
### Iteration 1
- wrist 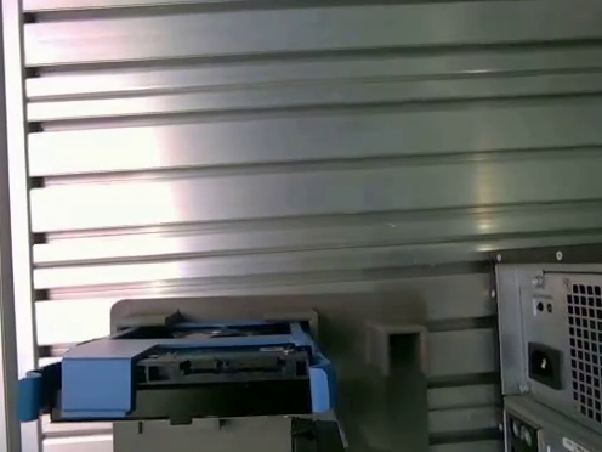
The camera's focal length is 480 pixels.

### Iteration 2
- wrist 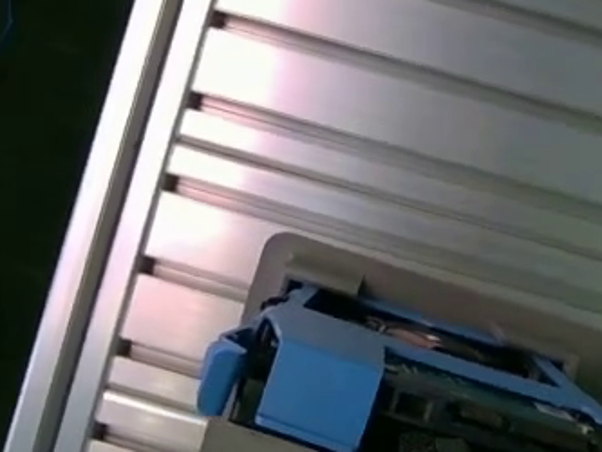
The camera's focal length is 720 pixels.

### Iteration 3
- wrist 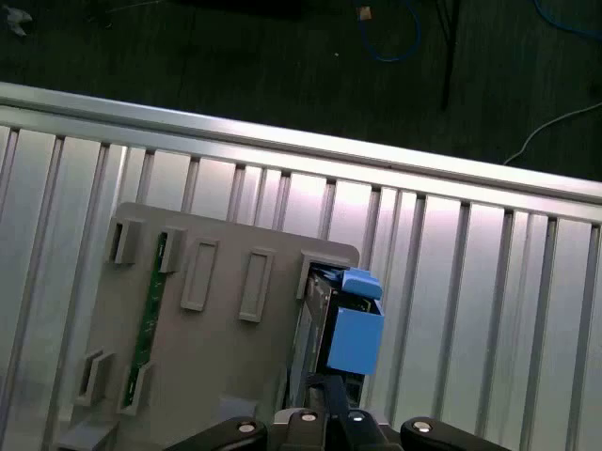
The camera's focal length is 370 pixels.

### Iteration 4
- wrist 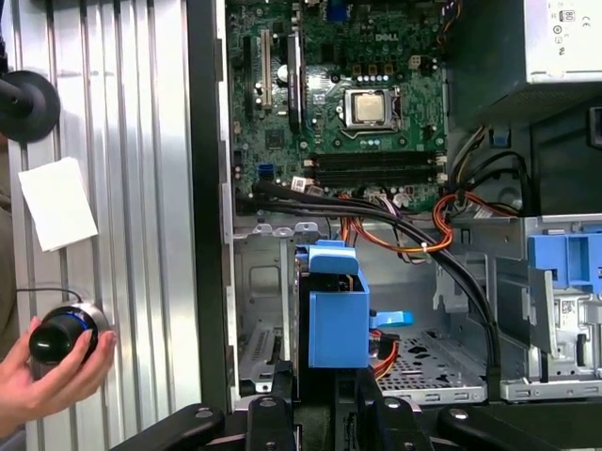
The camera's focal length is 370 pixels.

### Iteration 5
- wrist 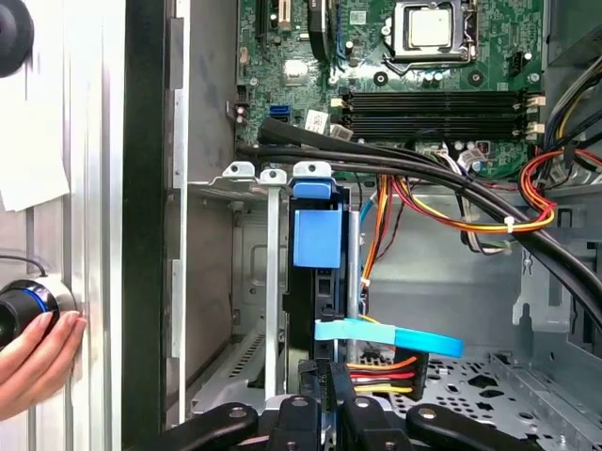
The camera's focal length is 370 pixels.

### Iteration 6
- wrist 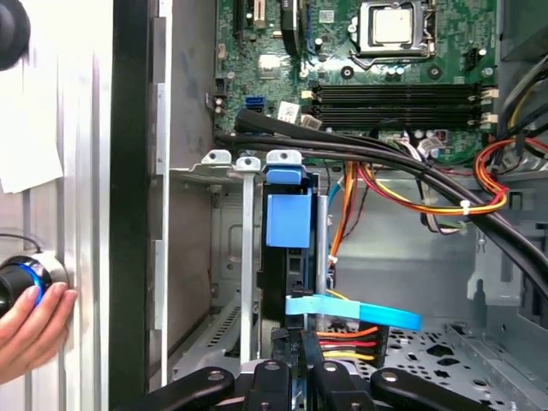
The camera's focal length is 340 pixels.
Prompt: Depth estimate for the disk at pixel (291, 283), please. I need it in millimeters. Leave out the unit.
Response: 172

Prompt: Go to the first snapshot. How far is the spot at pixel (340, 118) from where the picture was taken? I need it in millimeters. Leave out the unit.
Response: 350

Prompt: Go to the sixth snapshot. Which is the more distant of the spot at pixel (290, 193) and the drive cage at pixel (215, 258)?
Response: drive cage at pixel (215, 258)

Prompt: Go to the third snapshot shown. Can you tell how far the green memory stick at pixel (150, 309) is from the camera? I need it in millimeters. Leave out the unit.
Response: 297

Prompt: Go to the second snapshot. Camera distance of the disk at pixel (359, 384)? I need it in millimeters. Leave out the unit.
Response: 173

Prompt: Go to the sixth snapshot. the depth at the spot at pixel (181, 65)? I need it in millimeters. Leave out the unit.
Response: 236

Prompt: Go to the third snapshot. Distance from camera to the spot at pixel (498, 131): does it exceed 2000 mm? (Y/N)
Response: N

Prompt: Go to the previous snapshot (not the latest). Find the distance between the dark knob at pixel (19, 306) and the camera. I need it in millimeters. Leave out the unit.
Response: 319

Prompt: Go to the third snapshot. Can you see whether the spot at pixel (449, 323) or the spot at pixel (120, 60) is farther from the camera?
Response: spot at pixel (120, 60)

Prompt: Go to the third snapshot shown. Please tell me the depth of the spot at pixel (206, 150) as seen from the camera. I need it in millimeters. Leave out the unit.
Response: 330

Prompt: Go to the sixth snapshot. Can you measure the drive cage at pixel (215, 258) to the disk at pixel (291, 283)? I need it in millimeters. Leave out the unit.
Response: 170

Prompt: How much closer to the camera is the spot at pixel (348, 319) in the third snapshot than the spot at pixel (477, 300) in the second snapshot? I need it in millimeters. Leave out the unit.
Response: 184

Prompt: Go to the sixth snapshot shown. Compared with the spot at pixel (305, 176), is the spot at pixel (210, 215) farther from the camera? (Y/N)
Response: Y

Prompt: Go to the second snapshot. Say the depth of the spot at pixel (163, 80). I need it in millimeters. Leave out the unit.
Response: 341

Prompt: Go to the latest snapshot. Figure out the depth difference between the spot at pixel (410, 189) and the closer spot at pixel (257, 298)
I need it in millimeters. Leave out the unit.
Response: 137

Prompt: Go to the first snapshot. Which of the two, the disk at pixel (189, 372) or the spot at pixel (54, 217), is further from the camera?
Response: spot at pixel (54, 217)

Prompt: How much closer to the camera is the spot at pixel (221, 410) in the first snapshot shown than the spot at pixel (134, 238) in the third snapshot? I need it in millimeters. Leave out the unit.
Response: 125

